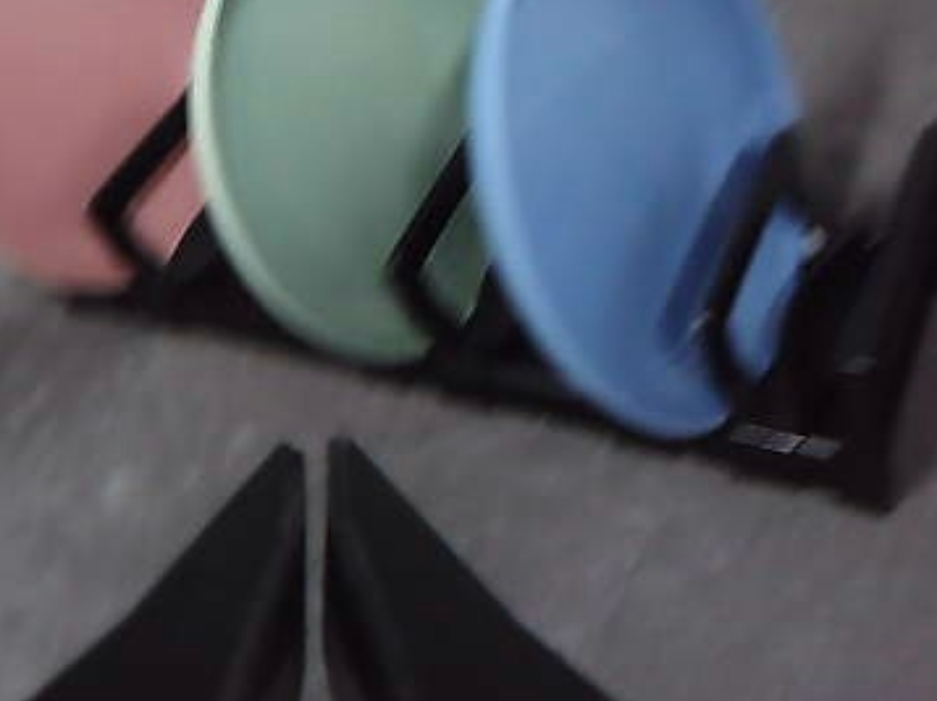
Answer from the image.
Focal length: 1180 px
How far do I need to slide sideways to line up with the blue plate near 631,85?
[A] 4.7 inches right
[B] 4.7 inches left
A
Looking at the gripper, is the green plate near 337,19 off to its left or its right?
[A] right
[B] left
A
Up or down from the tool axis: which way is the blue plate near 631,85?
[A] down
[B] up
A
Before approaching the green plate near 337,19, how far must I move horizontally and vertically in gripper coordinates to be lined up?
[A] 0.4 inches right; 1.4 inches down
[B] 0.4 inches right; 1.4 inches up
A
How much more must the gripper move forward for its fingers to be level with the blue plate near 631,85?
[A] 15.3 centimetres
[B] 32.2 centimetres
B
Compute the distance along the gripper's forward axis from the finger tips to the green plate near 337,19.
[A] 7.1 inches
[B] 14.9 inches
B
